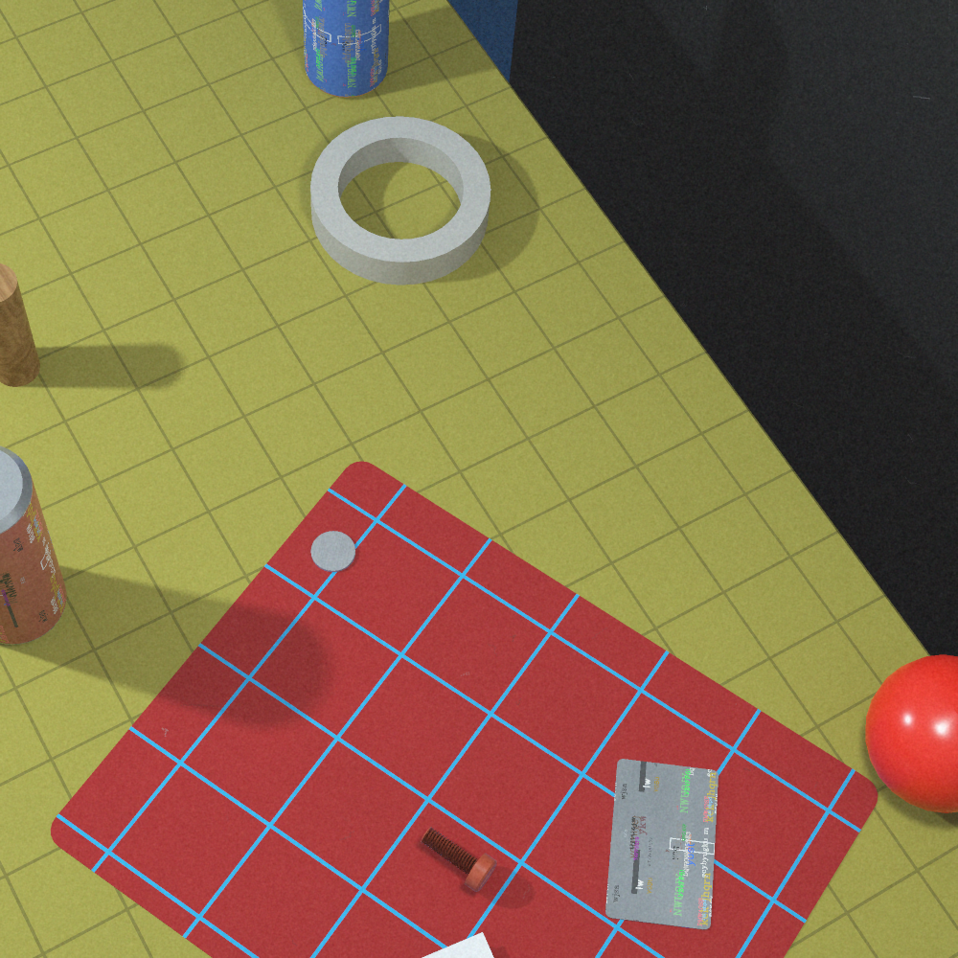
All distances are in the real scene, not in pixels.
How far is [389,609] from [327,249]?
0.240 m

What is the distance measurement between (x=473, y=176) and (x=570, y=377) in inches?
5.56

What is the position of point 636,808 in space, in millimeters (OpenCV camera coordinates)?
(83, 173, 1003)

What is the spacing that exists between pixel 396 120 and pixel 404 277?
0.107 meters

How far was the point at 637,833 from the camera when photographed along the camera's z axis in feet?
3.268

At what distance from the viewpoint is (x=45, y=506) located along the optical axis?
1.068 m

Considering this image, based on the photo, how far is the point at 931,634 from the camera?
60.14 inches

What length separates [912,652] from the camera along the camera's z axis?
1.056 metres

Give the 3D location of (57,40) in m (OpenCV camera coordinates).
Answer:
(-0.270, -0.281, 1.225)

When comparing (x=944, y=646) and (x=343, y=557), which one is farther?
(x=944, y=646)

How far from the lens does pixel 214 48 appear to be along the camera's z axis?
123.0cm

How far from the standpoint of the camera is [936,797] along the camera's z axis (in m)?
0.968

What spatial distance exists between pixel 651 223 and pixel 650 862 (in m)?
0.791

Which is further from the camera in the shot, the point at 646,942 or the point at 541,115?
the point at 541,115

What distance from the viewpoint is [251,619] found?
104.2cm

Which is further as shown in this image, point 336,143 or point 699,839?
point 336,143

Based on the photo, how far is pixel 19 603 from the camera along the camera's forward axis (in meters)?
0.982
